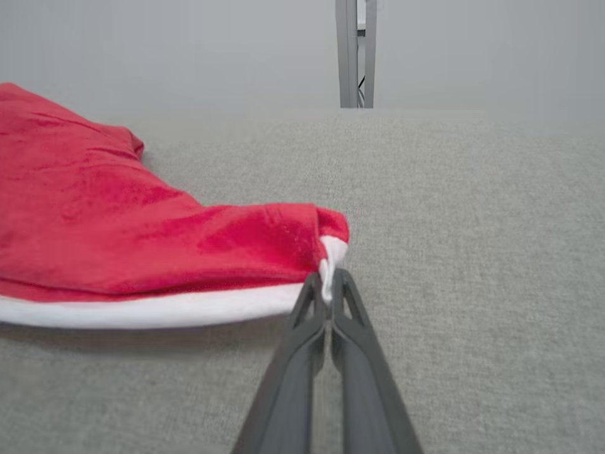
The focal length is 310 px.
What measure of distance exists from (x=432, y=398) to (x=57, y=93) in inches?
37.71

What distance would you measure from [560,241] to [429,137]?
0.138 metres

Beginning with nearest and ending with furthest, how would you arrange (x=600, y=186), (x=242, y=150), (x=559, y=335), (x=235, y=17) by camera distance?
(x=559, y=335), (x=600, y=186), (x=242, y=150), (x=235, y=17)

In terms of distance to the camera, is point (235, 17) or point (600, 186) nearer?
point (600, 186)

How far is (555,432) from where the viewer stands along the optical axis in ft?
0.296

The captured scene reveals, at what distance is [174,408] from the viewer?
4.43 inches

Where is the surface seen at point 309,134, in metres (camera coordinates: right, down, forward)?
(0.006, -0.081, 0.283)

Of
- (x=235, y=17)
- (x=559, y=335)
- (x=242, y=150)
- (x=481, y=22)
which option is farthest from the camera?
(x=235, y=17)

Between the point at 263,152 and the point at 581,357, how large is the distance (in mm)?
233

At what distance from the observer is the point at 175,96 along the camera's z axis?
700mm

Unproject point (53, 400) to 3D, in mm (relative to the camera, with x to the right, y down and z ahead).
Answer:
(-99, 69, 121)

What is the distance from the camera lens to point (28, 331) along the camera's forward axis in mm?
146

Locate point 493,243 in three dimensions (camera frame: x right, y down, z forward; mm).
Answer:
(99, 8, 155)

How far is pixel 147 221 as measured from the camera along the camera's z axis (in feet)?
0.544

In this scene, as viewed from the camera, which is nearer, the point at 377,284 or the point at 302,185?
the point at 377,284

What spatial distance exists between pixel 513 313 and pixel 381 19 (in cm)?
57.3

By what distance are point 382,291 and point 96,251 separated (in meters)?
0.141

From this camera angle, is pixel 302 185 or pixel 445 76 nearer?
pixel 302 185

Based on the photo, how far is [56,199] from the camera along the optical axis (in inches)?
7.39

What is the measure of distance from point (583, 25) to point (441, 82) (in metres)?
0.223

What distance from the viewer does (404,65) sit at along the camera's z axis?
0.576 metres

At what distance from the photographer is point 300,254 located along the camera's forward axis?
12.6cm

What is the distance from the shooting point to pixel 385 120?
11.77 inches
